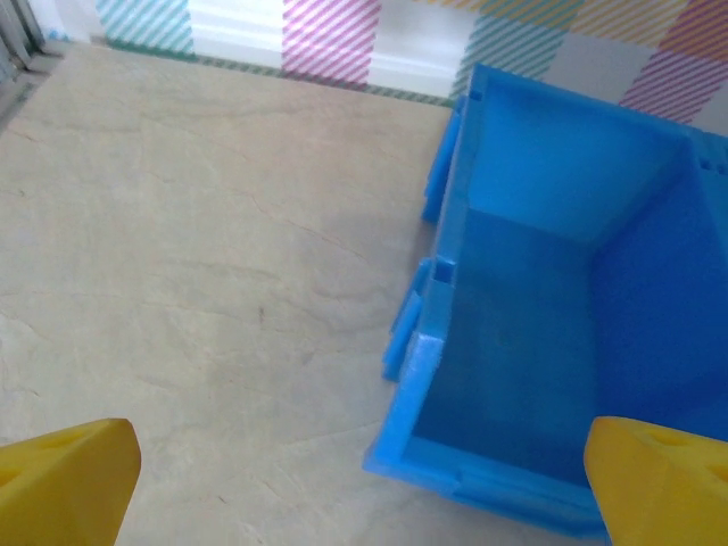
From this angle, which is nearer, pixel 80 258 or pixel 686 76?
pixel 80 258

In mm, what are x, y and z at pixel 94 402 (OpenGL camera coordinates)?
(-143, -70, -241)

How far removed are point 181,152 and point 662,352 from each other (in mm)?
361

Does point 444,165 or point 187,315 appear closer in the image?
point 187,315

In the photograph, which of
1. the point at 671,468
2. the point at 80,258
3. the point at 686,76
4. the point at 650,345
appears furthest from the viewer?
the point at 686,76

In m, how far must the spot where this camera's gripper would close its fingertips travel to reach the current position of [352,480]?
0.165

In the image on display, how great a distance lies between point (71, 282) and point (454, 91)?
15.27 inches

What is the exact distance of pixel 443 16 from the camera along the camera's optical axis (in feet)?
1.322

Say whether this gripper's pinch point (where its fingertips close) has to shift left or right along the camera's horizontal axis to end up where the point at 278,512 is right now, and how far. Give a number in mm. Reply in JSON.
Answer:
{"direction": "left", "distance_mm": 41}

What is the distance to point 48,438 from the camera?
0.264 ft

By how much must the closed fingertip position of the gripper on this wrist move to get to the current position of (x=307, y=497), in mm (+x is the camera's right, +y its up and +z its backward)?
(-27, -81, -139)

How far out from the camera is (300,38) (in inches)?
16.74

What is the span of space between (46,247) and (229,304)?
0.127 metres

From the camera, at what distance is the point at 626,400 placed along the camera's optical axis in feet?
0.891

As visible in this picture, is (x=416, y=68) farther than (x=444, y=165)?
Yes

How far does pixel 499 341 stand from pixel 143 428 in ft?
0.730

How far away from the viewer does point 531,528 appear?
9.41 inches

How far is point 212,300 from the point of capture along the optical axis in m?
0.287

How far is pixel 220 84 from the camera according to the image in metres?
0.411

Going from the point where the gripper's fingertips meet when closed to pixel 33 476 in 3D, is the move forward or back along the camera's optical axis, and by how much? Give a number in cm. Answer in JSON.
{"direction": "back", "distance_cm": 2.6}

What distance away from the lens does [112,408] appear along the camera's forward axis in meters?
0.241

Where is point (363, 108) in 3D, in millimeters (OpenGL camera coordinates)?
(6, 157, -423)

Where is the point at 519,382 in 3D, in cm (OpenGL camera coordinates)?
(10.3, -6.9, -28.5)

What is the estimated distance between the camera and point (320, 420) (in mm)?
254

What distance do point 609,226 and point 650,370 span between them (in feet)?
0.389

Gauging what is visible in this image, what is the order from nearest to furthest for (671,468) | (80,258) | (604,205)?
1. (671,468)
2. (80,258)
3. (604,205)

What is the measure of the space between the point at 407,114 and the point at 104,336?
32.1 centimetres
